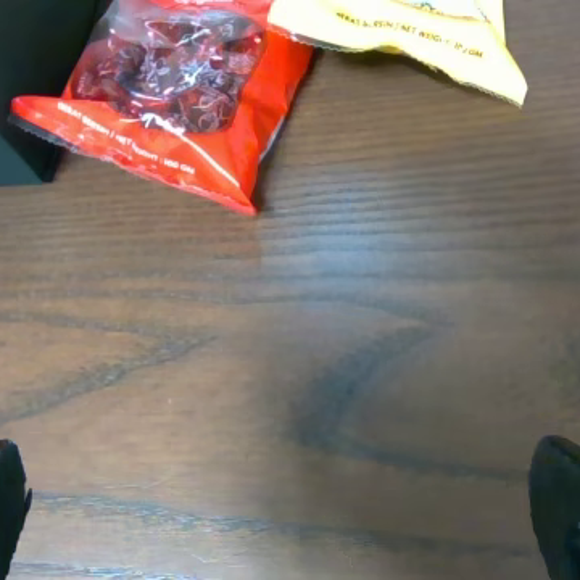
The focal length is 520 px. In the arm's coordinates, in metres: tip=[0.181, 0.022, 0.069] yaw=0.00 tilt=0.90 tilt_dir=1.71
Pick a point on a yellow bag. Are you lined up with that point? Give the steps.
Yellow bag: at (443, 31)
Where the gripper would land, going straight down: (312, 508)
Offset right in the image ≈ 0.061 m
Offset up in the image ≈ 0.175 m
Image right, in the arm's axes = (cos(yaw), sin(yaw)) = (cos(0.00), sin(0.00)) = (1.000, 0.000)
Image up, in the arm's axes = (-sin(yaw), cos(yaw)) = (0.000, 1.000)
Move = offset right × image right + offset up × image up = 0.061 × (1.000, 0.000) + 0.175 × (0.000, 1.000) = (0.061, 0.175) m
Target = tip + move = (0.181, 0.022) + (0.061, 0.175) = (0.242, 0.197) m
Length of the move = √(0.061² + 0.175²) = 0.185 m
Lined up (within 0.02 m)? 0.185 ≥ 0.02, so no
